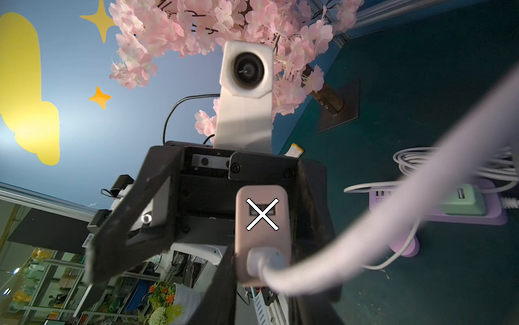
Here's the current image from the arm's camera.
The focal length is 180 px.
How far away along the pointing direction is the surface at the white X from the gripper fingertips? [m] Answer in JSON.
{"estimate_m": 0.005}
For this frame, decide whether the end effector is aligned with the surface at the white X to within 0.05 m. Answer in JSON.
{"estimate": true}
